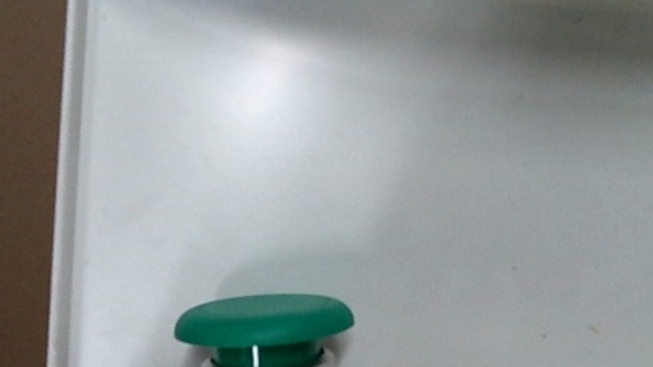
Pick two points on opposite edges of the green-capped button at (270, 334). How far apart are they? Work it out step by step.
Real size ≈ 3.4 cm
Edge pixels: (175, 334), (335, 334)
Apparent size = 335 - 175 = 160 px
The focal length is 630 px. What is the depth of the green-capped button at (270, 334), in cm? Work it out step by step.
Distance from the camera = focal length × real size / apparent size = 630 × 3.4 / 160 = 13.4 cm
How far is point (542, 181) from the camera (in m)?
0.170
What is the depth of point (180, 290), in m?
0.167
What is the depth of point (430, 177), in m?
0.169
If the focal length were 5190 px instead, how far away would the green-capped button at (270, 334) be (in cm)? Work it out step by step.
Distance from the camera = focal length × real size / apparent size = 5190 × 3.4 / 160 = 110.3 cm
